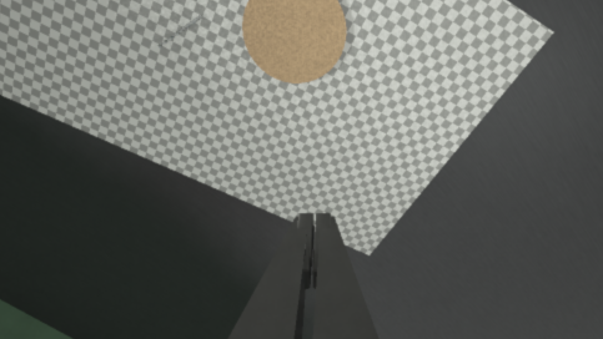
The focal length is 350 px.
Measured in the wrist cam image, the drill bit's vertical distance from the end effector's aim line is 3.2 centimetres up.
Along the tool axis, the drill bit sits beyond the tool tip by 24.8 centimetres.
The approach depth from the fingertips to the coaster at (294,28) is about 24.7 centimetres.
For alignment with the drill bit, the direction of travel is left.
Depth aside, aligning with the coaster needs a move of 3.1 centimetres to the left and 3.4 centimetres up.
